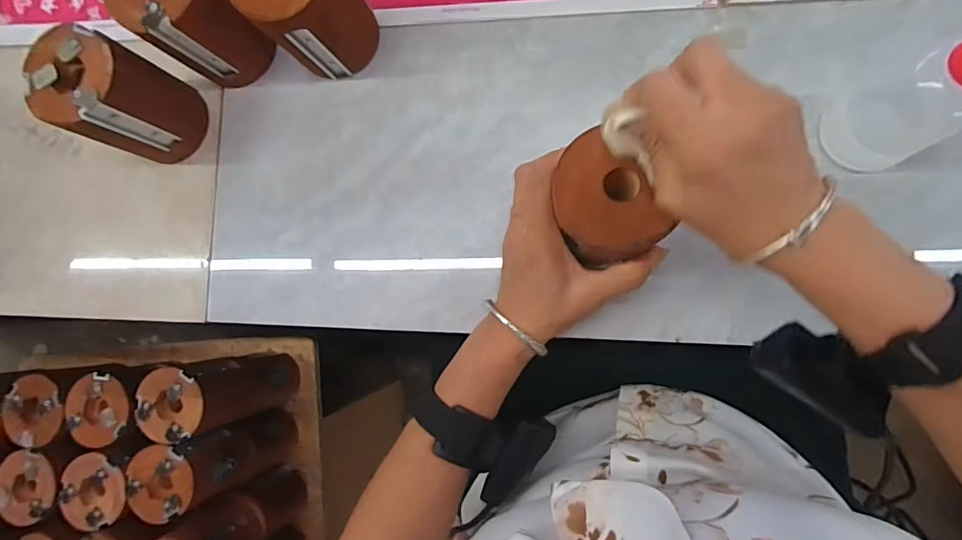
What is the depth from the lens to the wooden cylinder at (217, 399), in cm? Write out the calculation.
Opposite edges: (135, 409), (298, 389)
Real size across the line of sight ≈ 20.4 cm
Size in the image = sqrt((298 - 135)^2 + (409 - 389)^2) = 164 px
Focal length ≈ 480 px
Distance = focal length * real size / size in the image = 480 * 20.4 / 164 = 59.7 cm
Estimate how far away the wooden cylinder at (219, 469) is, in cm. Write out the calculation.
Opposite edges: (126, 501), (292, 415)
Real size across the line of sight ≈ 22.9 cm
Size in the image = sqrt((292 - 126)^2 + (501 - 415)^2) = 187 px
Distance = focal length * real size / size in the image = 480 * 22.9 / 187 = 58.8 cm
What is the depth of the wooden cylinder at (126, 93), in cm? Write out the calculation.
Opposite edges: (24, 59), (207, 126)
Real size across the line of sight ≈ 16.4 cm
Size in the image = sqrt((207 - 24)^2 + (126 - 59)^2) = 195 px
Distance = focal length * real size / size in the image = 480 * 16.4 / 195 = 40.4 cm
